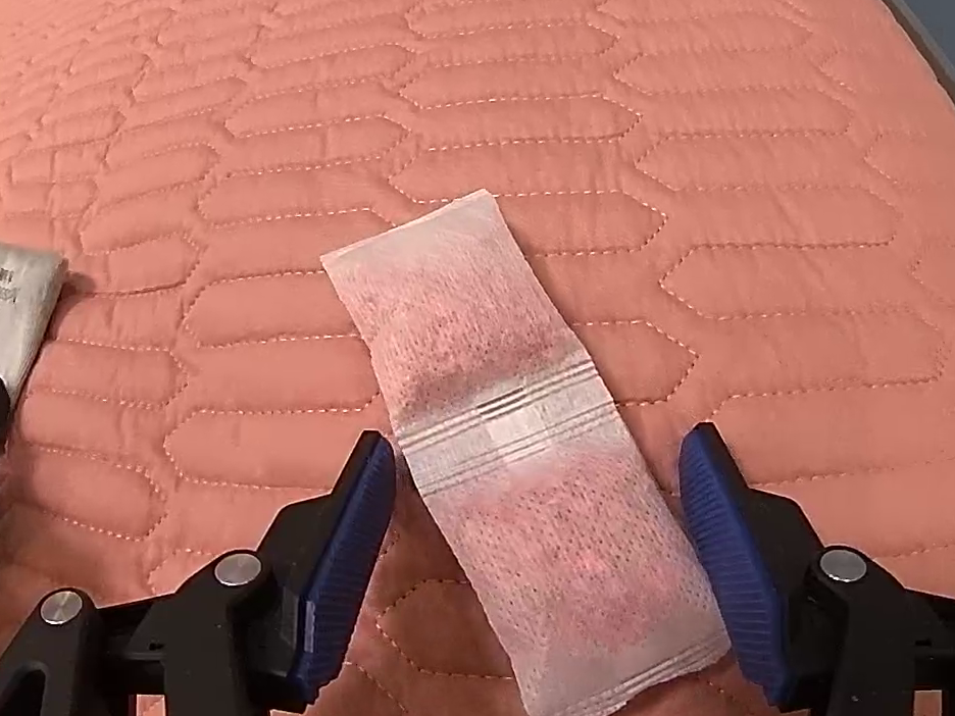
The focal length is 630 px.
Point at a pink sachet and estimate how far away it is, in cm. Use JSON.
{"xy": [522, 435], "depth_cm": 11.5}
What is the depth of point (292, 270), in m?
0.145
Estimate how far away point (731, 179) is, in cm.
14.2
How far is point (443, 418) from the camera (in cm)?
11.8
